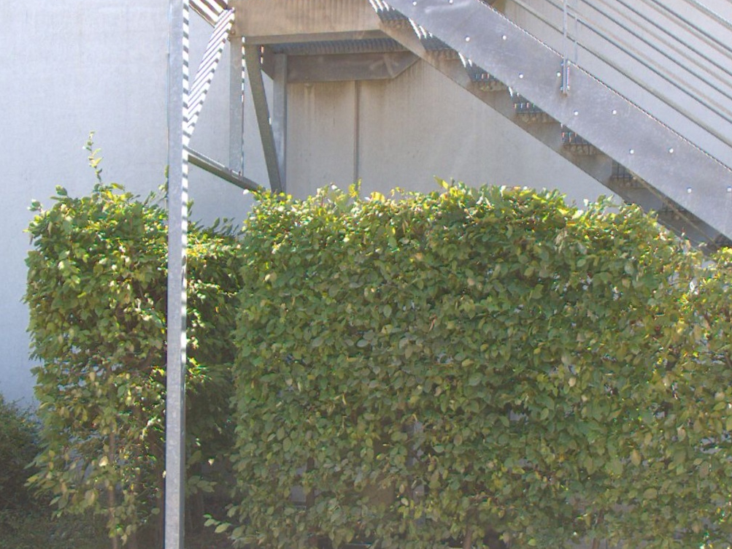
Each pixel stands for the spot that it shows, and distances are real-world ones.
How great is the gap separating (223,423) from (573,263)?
8.49ft

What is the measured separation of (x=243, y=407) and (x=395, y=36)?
230 cm

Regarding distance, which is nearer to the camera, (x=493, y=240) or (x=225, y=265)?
(x=493, y=240)

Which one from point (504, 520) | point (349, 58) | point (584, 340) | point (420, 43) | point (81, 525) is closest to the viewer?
point (584, 340)

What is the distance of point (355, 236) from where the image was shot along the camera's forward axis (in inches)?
227

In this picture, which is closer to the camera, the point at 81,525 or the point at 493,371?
the point at 493,371

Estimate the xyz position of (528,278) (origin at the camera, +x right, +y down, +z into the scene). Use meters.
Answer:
(0.79, 0.02, 5.76)

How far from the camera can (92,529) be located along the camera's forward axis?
7.17 m

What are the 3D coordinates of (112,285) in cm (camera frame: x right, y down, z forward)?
(-129, 5, 598)

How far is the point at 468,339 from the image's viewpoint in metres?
5.59

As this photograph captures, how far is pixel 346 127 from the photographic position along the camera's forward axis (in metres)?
8.20

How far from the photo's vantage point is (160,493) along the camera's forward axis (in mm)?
7385

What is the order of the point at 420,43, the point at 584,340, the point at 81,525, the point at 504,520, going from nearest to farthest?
the point at 584,340
the point at 504,520
the point at 420,43
the point at 81,525

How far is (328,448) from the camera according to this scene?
5.72m

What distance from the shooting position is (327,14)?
23.0 ft

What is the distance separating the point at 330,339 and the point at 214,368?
935mm

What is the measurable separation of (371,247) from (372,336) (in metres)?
0.42

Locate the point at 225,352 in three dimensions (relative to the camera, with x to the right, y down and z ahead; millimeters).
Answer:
(-822, 440, 6897)

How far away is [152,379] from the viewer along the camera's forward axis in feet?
20.4

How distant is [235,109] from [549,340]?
11.9 feet

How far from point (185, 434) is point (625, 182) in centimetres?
273

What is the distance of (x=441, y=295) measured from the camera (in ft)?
18.6

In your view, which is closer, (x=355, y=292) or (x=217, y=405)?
(x=355, y=292)
